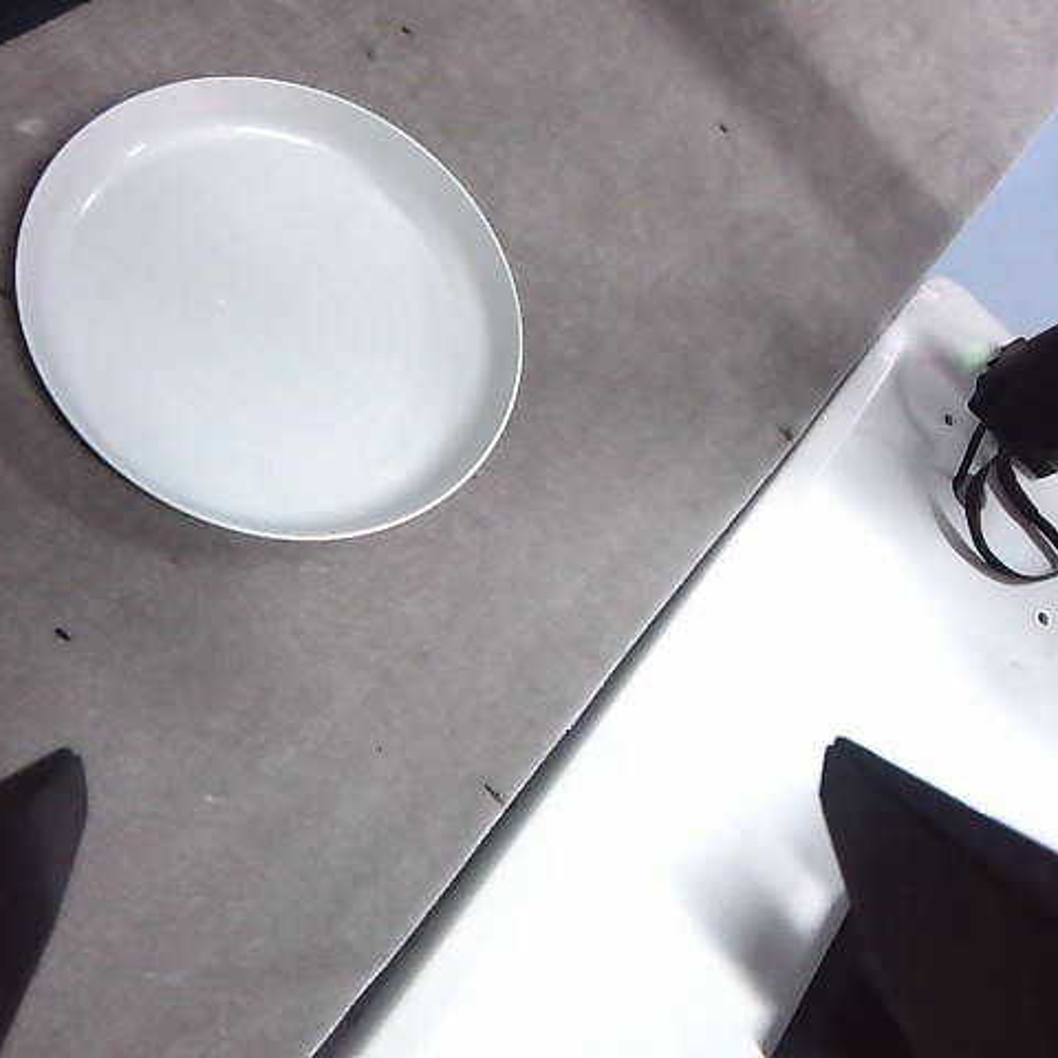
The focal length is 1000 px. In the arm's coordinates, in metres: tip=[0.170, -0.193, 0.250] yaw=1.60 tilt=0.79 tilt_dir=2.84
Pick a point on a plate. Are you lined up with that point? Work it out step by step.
Plate: at (267, 300)
Spot straight below the gripper: (245, 872)
Gap right in the image: about -0.009 m, ignoring height (the point only appears right of the landing spot because of the viewpoint)
Gap up in the image: about 0.206 m
Image right, in the arm's axes = (cos(yaw), sin(yaw)) = (cos(1.60), sin(1.60)) = (-0.029, 1.000)
Image up, in the arm's axes = (-sin(yaw), cos(yaw)) = (-1.000, -0.029)
Move = gap right * image right + gap up * image up = -0.009 * (-0.029, 1.000) + 0.206 * (-1.000, -0.029) = (-0.206, -0.015) m
Goal = tip + move = (0.170, -0.193) + (-0.206, -0.015) = (-0.036, -0.208) m
Distance to move = sqrt((-0.206)^2 + (-0.015)^2) = 0.207 m
Lined up (within 0.02 m)? 0.207 >= 0.02, so no
